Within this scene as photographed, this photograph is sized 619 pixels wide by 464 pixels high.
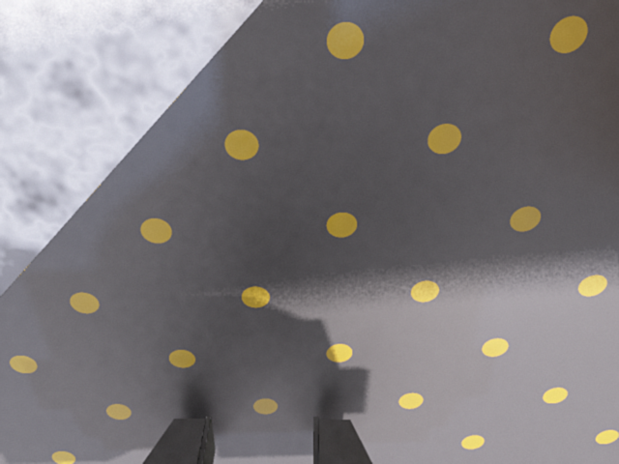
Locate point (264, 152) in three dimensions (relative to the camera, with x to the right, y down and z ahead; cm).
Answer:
(-0.7, -1.3, 9.6)

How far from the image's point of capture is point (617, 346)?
125mm

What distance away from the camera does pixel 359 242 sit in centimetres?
10.7

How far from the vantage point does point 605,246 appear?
0.358ft

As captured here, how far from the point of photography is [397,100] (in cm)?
9.1

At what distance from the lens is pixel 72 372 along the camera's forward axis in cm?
12.4

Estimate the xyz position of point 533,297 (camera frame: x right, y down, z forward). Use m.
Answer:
(0.043, 0.013, 0.116)

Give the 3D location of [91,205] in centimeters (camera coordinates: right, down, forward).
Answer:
(-3.6, -0.4, 10.0)

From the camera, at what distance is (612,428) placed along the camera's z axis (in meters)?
0.141

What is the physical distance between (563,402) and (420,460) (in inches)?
1.43

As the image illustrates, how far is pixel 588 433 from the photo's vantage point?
0.466ft

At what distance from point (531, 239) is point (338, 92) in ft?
0.148

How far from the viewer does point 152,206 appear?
0.101m

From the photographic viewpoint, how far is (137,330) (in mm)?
117
